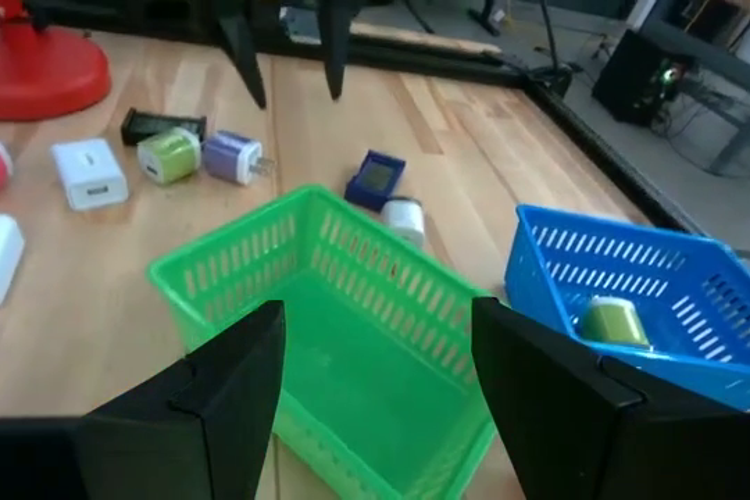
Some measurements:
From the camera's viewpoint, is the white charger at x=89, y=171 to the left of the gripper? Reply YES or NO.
YES
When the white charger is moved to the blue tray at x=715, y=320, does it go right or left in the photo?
Right
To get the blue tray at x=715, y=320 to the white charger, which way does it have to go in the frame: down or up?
Up
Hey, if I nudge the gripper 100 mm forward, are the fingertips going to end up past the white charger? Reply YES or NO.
NO
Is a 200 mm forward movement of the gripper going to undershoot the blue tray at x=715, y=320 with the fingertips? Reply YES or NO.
NO
